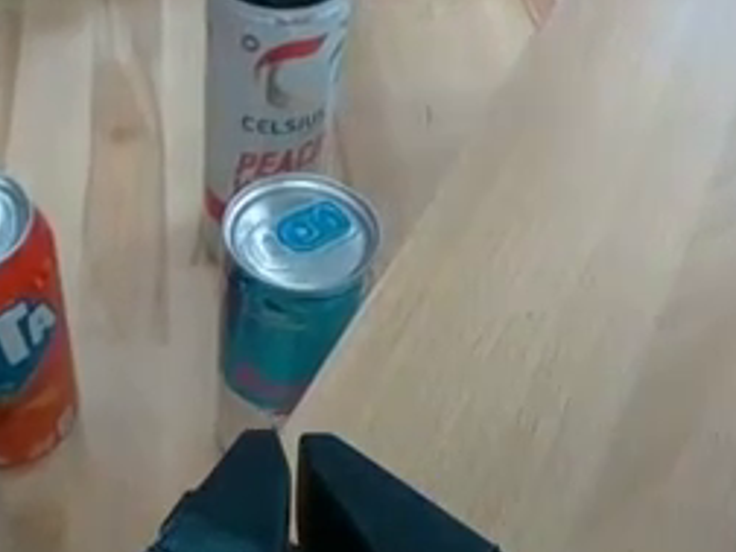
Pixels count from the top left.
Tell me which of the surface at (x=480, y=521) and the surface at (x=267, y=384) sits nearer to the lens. surface at (x=480, y=521)
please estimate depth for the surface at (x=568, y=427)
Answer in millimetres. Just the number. 261
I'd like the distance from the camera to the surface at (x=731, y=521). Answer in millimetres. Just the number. 249
